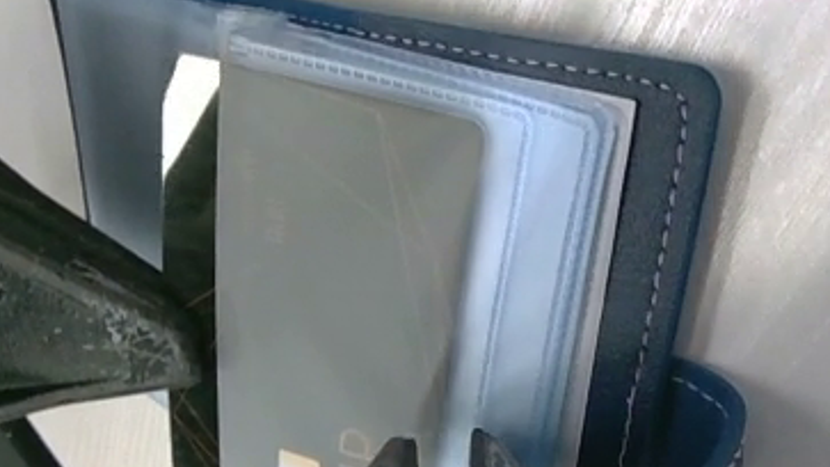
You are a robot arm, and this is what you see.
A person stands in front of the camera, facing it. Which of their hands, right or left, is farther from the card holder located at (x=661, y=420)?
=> right
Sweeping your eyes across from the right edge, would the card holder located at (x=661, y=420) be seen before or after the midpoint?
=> before
